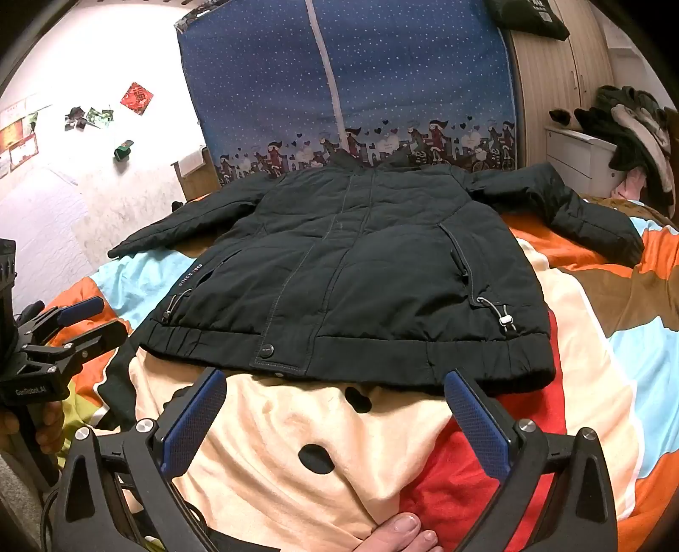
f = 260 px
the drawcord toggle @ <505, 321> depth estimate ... 18cm
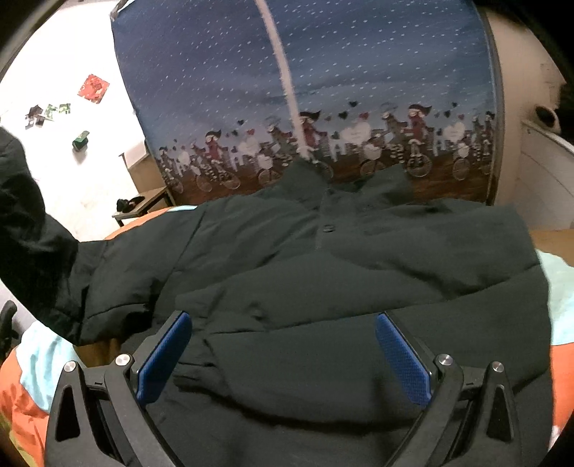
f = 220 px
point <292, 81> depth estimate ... 54cm
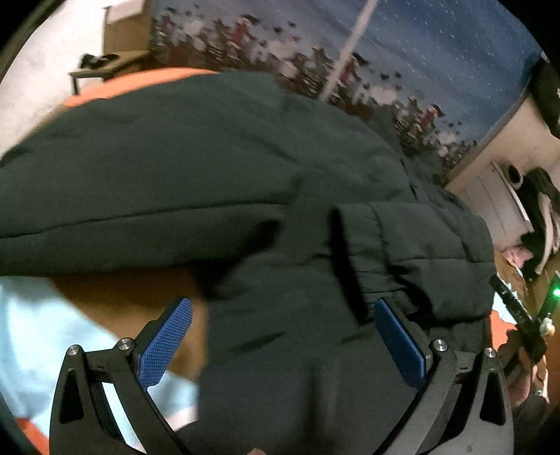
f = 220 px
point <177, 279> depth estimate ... 19cm
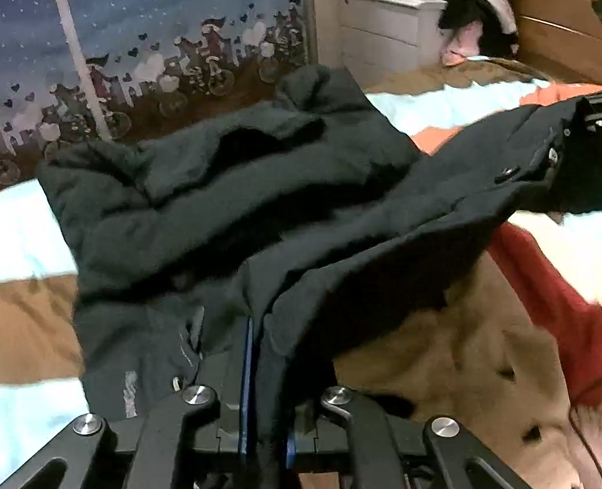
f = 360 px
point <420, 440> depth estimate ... 7cm
